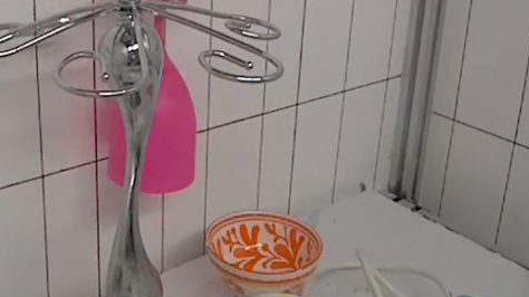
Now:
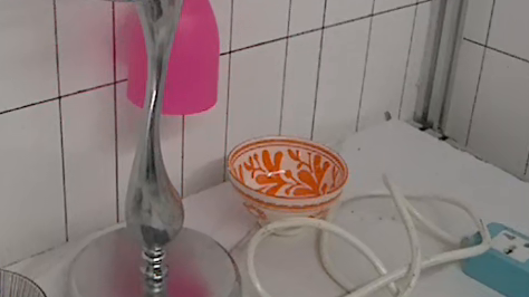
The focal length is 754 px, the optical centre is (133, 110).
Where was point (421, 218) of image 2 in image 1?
[393, 291]
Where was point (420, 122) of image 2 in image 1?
[393, 192]
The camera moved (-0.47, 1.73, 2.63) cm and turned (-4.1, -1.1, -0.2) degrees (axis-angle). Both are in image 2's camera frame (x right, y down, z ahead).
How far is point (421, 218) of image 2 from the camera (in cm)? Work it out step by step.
In image 1: (393, 291)
Lens distortion: small, but non-square pixels can throw off triangulation
Depth by eye ~ 69.7 cm
